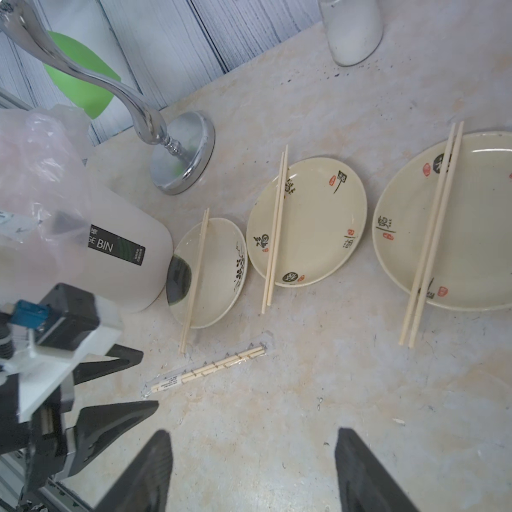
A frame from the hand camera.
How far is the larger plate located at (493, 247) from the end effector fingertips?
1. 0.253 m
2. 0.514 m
1. 0.253 m
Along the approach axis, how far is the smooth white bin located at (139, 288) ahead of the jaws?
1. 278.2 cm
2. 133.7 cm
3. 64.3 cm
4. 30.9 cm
4. 30.9 cm
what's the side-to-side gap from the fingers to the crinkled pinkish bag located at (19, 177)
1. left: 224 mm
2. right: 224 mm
1. left: 224 mm
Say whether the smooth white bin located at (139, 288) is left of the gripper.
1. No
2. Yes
2. Yes
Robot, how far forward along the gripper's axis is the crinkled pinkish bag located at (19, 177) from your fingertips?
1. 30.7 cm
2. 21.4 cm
2. 21.4 cm
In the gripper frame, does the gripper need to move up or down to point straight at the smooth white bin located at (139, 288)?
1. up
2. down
2. down
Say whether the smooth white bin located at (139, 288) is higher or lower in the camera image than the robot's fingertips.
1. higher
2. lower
1. higher
